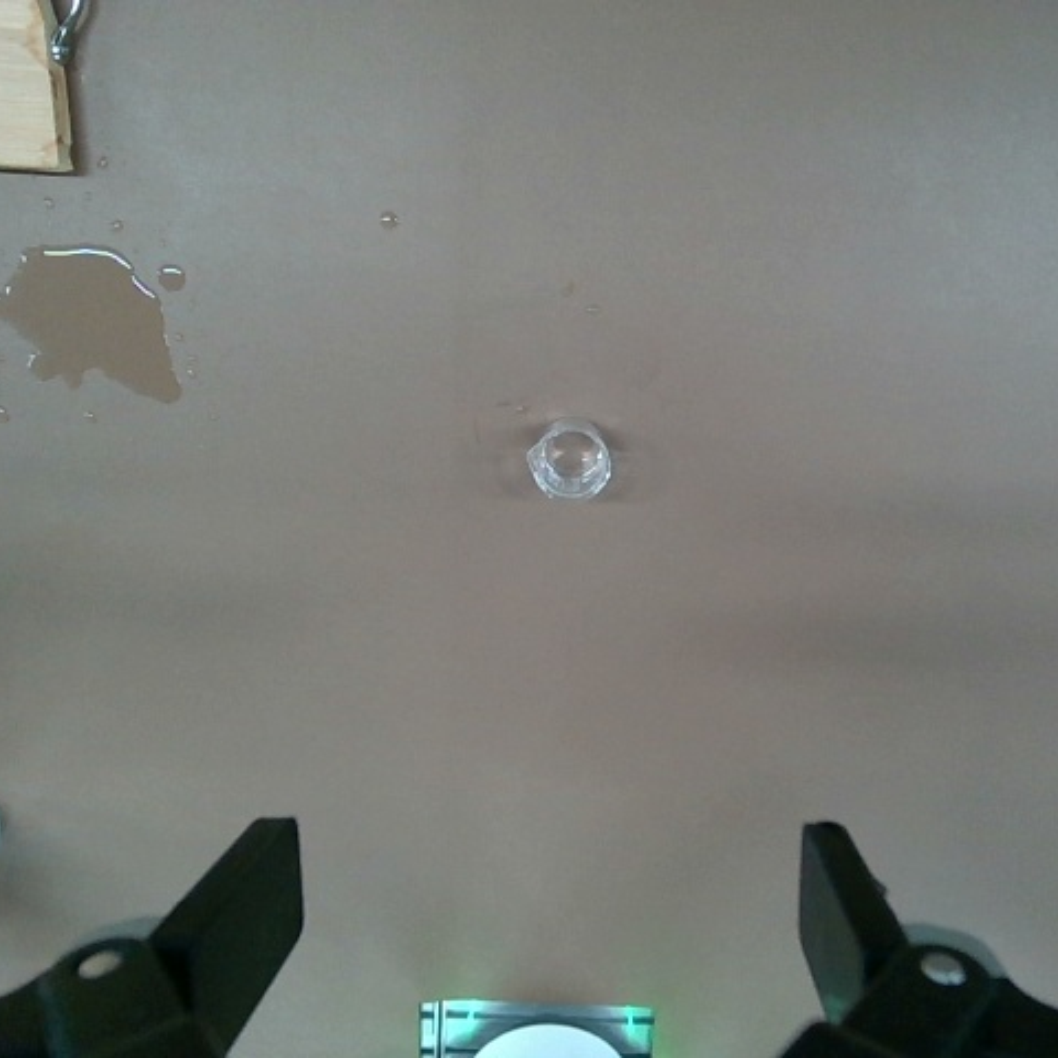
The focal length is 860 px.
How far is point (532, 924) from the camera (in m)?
0.69
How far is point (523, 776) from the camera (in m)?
0.66
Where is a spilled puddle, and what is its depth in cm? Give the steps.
Position in the image: (76, 303)
Edges: (75, 387), (98, 248)
Apparent size = sqrt((98 - 75)^2 + (387 - 248)^2) = 141 px
Actual size: about 9.3 cm
Depth = focal length * actual size / apparent size = 860 * 9.3 / 141 = 56.7 cm
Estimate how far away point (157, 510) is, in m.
0.59
